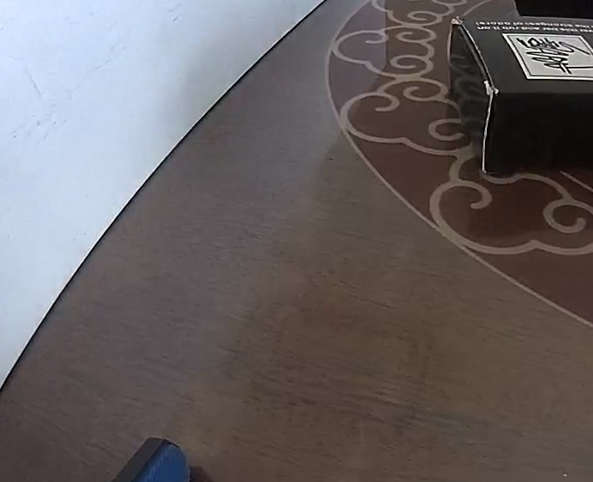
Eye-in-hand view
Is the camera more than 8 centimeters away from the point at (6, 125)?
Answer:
yes
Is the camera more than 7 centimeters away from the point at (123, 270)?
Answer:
yes
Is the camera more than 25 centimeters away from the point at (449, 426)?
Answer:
no
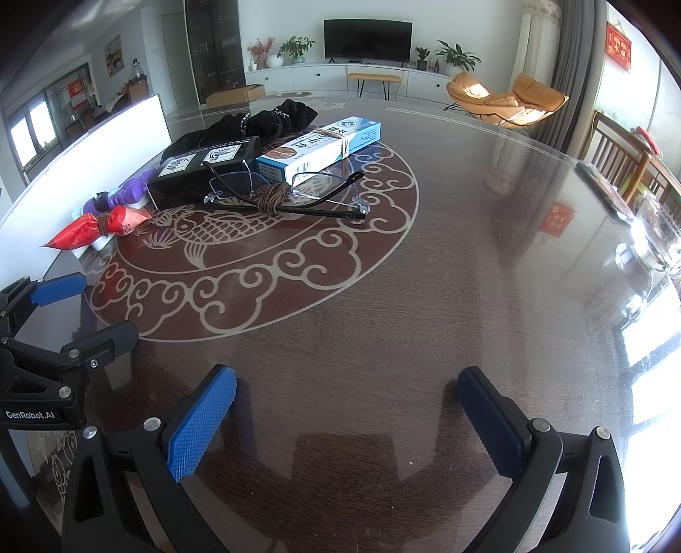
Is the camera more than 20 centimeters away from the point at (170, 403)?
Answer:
no
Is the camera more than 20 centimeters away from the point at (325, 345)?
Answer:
no
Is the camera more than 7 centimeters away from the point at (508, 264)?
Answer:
yes
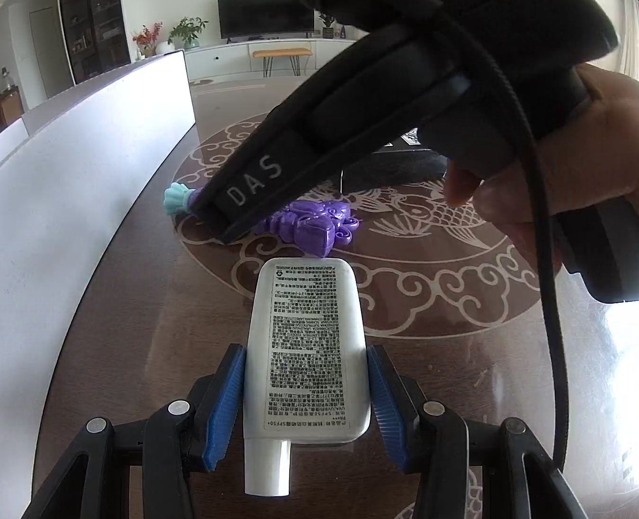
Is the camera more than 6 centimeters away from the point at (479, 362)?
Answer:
yes
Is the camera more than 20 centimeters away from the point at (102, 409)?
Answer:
no
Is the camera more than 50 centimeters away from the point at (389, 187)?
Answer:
no
